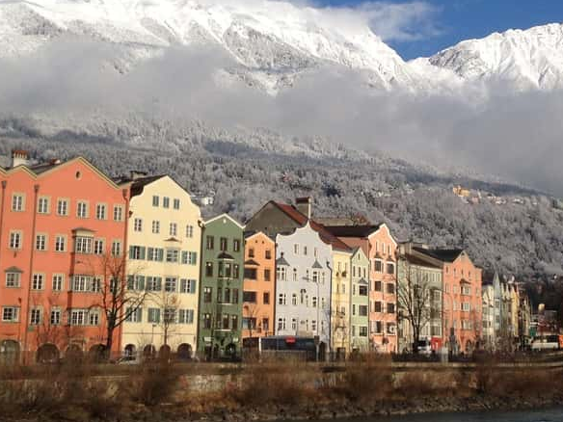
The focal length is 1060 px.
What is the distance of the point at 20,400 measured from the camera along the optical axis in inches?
2587

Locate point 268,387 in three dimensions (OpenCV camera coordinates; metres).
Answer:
(-0.96, 13.26, 79.86)

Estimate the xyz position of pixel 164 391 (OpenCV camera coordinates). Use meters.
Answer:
(-8.04, 12.43, 73.49)

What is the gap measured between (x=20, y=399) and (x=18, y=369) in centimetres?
182

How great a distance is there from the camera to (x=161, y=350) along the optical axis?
250 feet

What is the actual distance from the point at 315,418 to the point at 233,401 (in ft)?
21.0

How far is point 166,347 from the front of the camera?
252ft

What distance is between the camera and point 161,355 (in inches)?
2941

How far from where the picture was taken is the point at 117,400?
70201 millimetres

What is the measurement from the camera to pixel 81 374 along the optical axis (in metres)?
68.5

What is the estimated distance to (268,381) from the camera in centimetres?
8016

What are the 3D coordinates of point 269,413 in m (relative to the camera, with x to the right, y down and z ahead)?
(-0.86, 14.75, 77.45)

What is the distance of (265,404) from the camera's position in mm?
79015

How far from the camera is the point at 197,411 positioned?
243 ft

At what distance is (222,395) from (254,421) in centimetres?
401
